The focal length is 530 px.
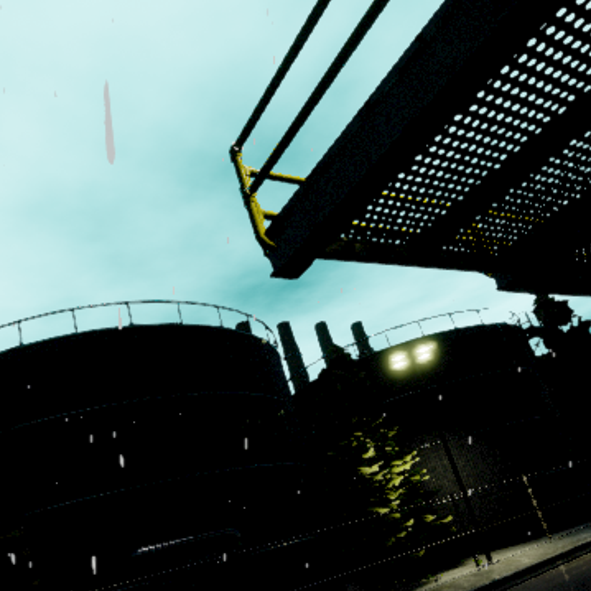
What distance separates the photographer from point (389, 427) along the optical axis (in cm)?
3027

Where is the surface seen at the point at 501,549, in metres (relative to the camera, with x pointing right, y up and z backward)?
(10.59, -13.25, -26.56)

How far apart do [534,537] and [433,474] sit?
578 cm

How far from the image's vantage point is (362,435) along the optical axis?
25185mm

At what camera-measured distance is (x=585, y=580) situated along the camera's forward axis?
1450cm

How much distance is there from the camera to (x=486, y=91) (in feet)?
12.1

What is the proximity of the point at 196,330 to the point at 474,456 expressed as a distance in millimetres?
17348

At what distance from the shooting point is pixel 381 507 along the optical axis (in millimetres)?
23074

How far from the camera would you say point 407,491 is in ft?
83.9

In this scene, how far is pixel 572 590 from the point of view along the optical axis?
44.9 ft

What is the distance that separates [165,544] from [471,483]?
18324mm

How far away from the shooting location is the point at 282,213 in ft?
13.7

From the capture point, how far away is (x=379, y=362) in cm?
3178

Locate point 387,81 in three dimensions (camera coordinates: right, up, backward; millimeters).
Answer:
(530, 1235, -3332)

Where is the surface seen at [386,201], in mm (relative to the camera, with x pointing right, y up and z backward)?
(722, 730, -4480)
